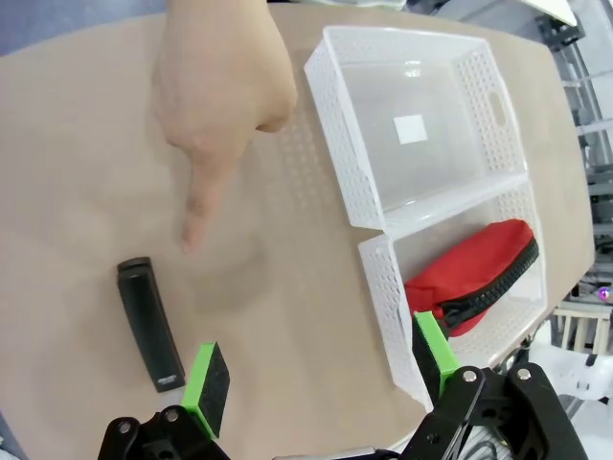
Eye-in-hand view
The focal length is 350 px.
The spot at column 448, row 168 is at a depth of 47.0 cm.
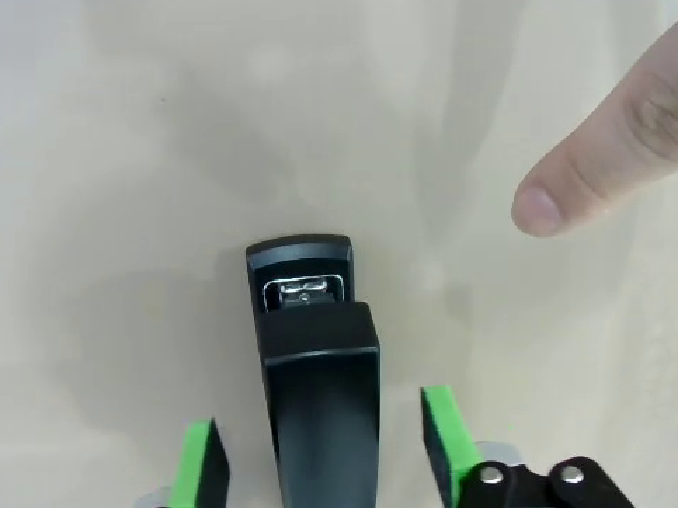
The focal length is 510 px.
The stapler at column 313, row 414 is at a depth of 11.9 cm.
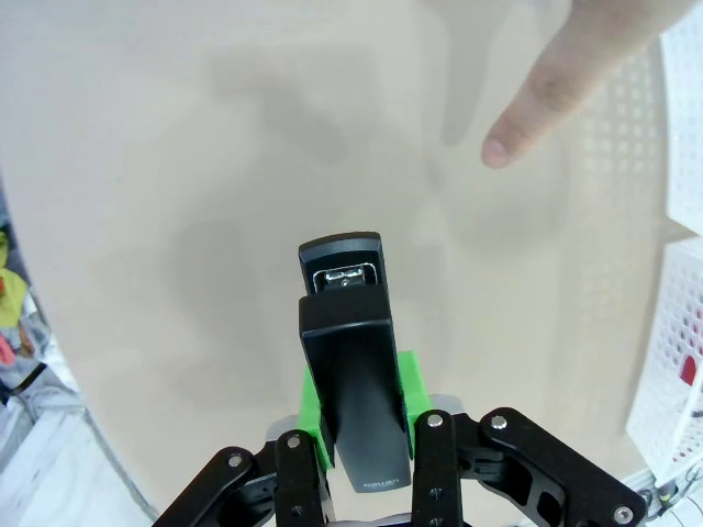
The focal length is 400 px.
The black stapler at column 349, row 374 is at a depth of 11.7 cm.
